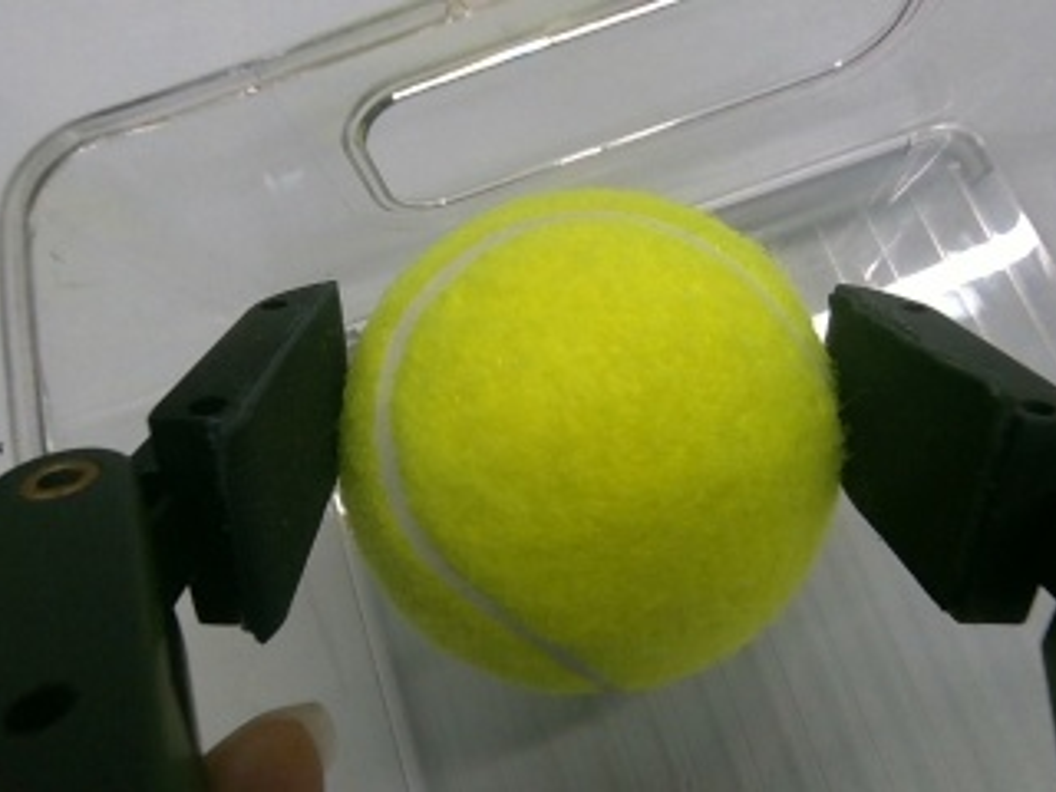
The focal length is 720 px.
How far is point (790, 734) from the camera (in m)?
0.123
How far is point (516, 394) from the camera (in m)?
0.085
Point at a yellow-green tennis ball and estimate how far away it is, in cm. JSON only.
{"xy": [592, 420], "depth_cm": 8.3}
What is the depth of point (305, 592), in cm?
14.0
